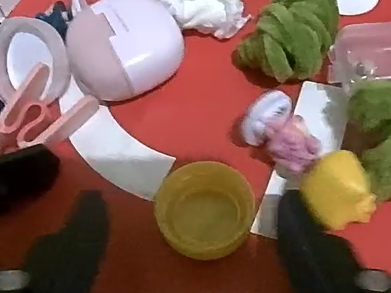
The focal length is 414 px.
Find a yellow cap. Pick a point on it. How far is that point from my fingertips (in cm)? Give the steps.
Where the fingertips would meet: pixel (193, 208), depth ≈ 12.9 cm
Yellow cap: pixel (204, 208), depth ≈ 12.5 cm
Forward = object depth - fingertip depth = 12.5 - 12.9 = -0.4 cm
Right of the fingertips ≈ 0.4 cm
Down from the fingertips ≈ -0.1 cm
Total distance = √(forward² + right² + down²) = √((-0.4)² + 0.4² + (-0.1)²) = 0.6 cm
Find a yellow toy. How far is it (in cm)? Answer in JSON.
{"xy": [340, 194], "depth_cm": 10.9}
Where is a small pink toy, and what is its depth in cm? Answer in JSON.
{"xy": [290, 140], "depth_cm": 12.5}
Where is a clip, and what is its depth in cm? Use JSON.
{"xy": [32, 117], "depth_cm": 15.5}
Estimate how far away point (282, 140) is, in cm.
12.6
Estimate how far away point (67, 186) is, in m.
0.14
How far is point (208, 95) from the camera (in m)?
0.16
